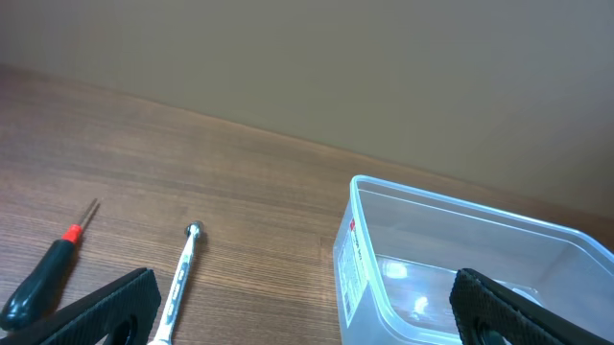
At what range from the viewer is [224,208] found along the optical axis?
1.246ft

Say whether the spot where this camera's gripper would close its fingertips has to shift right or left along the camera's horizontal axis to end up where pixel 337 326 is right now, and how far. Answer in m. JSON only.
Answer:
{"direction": "right", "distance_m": 0.027}

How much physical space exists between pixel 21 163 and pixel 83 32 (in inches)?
11.46

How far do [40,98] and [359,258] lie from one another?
534mm

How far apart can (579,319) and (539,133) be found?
0.396m

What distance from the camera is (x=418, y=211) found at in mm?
359

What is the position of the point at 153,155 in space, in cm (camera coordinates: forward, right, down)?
(43.1, -21.5, -2.5)

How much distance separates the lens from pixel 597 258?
352 millimetres

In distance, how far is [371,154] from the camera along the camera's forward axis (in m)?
0.643

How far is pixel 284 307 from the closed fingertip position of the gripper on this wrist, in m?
0.213

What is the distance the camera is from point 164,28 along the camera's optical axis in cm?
51.7

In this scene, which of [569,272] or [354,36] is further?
[354,36]

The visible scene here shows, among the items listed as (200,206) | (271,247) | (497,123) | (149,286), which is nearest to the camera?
(149,286)

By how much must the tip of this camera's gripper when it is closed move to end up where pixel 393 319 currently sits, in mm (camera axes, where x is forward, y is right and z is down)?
(99, 55, 58)

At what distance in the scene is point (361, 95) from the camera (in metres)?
0.577

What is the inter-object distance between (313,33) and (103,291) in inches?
20.60

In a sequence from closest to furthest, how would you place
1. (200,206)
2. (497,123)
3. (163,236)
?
(163,236), (200,206), (497,123)

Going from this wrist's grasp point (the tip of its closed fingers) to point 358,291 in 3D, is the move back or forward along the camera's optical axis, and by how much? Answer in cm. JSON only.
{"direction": "forward", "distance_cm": 15.2}

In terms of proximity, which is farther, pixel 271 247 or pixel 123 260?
pixel 271 247

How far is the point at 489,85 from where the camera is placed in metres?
0.569

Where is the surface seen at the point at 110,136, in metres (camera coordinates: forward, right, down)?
(0.439, -0.281, -0.053)

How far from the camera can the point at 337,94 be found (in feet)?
1.888

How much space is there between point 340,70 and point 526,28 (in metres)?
0.318

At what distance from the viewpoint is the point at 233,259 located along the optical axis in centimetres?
31.7

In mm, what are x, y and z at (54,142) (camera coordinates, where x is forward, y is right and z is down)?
(393, -324, -40)

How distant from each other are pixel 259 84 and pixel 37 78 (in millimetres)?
373

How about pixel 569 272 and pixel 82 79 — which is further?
pixel 82 79
